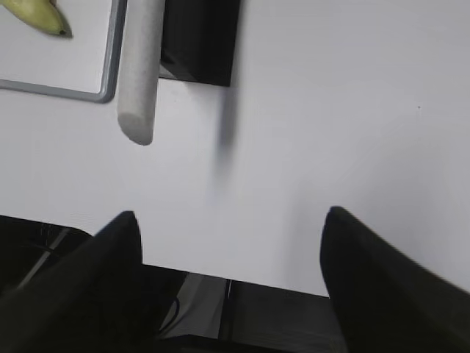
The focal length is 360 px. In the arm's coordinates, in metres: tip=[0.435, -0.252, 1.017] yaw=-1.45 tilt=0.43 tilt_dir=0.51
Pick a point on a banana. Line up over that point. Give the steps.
Banana: pixel (38, 14)
Spot straight below the gripper: (269, 181)
Gap right in the image ≈ -0.206 m
Gap up in the image ≈ 0.154 m
Image right, in the arm's axes = (cos(yaw), sin(yaw)) = (cos(-1.45), sin(-1.45)) = (0.121, -0.993)
Image up, in the arm's axes = (-sin(yaw), cos(yaw)) = (0.993, 0.121)
Move = gap right · image right + gap up · image up = -0.206 · (0.121, -0.993) + 0.154 · (0.993, 0.121) = (0.128, 0.223) m
Goal = tip + move = (0.435, -0.252) + (0.128, 0.223) = (0.563, -0.029) m
Distance to move = √(0.128² + 0.223²) = 0.257 m
Lined up before the move (within 0.02 m)? 0.257 ≥ 0.02, so no
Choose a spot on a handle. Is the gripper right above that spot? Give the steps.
Handle: pixel (139, 73)
Spot straight below the gripper: (269, 181)
Gap right in the image ≈ -0.067 m
Gap up in the image ≈ 0.075 m
Image right, in the arm's axes = (cos(yaw), sin(yaw)) = (cos(-1.45), sin(-1.45)) = (0.121, -0.993)
Image up, in the arm's axes = (-sin(yaw), cos(yaw)) = (0.993, 0.121)
Move = gap right · image right + gap up · image up = -0.067 · (0.121, -0.993) + 0.075 · (0.993, 0.121) = (0.066, 0.076) m
Goal = tip + move = (0.435, -0.252) + (0.066, 0.076) = (0.501, -0.176) m
Distance to move = √(0.066² + 0.076²) = 0.101 m
Lined up (within 0.02 m)? 0.101 ≥ 0.02, so no
